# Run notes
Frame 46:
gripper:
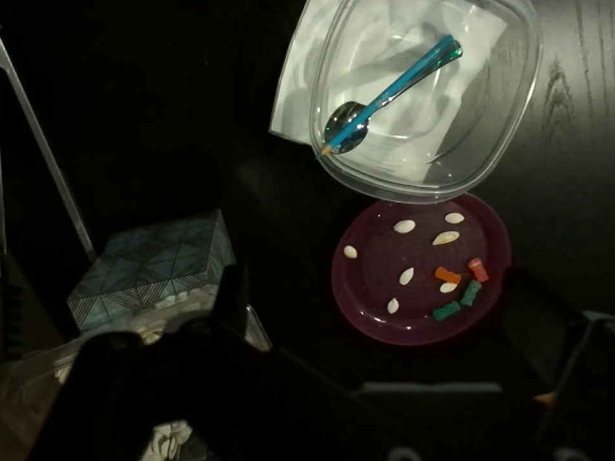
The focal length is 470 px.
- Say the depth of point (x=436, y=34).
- Roughly 415 mm from the viewpoint.
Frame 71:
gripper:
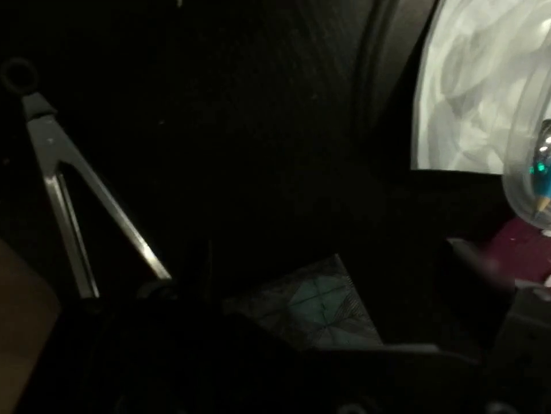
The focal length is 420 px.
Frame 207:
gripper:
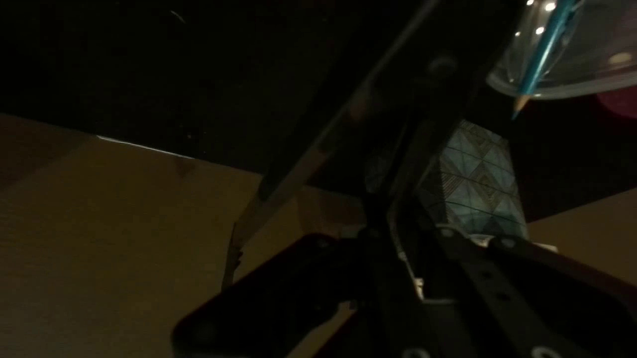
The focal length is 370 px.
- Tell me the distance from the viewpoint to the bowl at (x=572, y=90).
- The bowl at (x=572, y=90) sits about 186 mm away.
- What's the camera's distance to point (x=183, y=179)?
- Roughly 439 mm.
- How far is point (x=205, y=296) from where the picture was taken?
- Estimated at 408 mm.
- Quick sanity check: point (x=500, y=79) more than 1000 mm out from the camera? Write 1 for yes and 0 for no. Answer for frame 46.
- 0
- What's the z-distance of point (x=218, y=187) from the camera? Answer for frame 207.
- It's 455 mm away.
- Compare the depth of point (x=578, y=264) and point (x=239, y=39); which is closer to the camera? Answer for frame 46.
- Should be point (x=239, y=39).
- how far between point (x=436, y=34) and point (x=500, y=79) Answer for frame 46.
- About 73 mm.
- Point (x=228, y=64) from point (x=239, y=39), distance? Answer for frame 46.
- 24 mm
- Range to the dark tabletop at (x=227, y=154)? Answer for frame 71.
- I'd estimate 302 mm.
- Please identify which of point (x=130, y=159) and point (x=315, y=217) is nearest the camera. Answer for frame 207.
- The closer one is point (x=130, y=159).
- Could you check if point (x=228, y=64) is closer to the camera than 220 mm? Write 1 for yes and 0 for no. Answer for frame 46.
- 0
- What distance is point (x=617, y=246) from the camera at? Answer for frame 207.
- The camera is 670 mm from point (x=617, y=246).
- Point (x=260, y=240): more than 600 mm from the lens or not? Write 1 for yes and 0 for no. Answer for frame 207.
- 0
